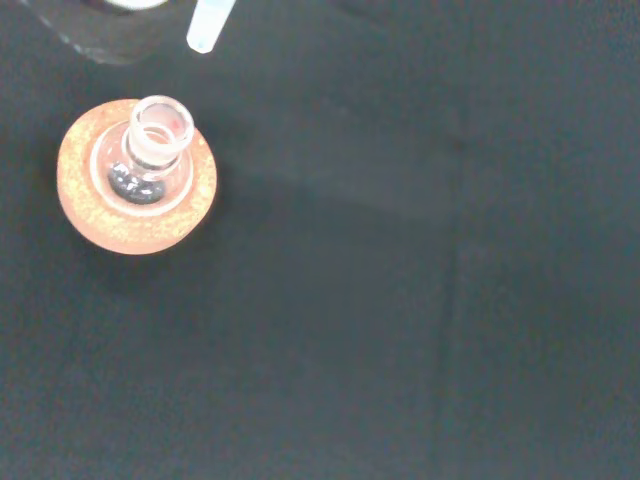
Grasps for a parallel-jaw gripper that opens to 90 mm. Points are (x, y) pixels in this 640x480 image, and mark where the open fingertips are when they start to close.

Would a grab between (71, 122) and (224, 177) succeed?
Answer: Yes

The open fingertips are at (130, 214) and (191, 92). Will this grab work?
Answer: Yes

